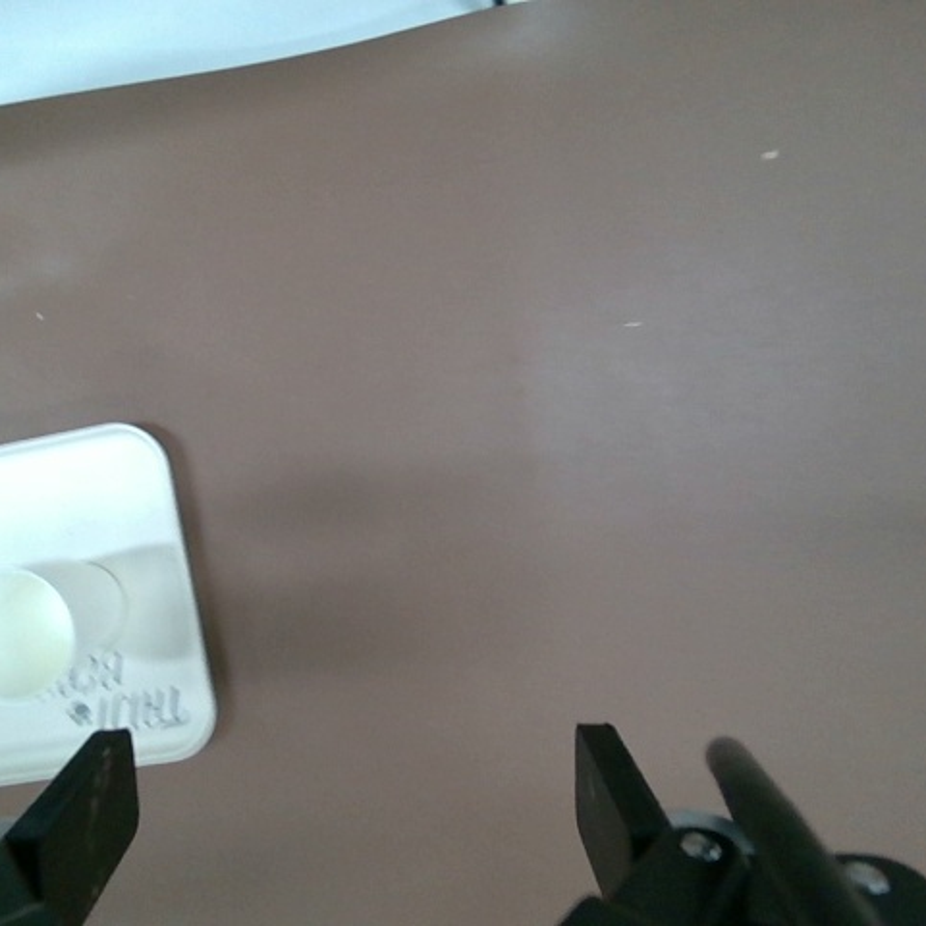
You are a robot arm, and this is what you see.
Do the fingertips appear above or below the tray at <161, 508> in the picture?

In the picture, the fingertips are below the tray at <161, 508>.

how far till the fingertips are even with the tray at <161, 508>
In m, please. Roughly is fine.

Close to 0.32 m.

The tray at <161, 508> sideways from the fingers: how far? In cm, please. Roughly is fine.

From here, 14 cm to the left.

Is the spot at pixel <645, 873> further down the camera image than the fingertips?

Yes.

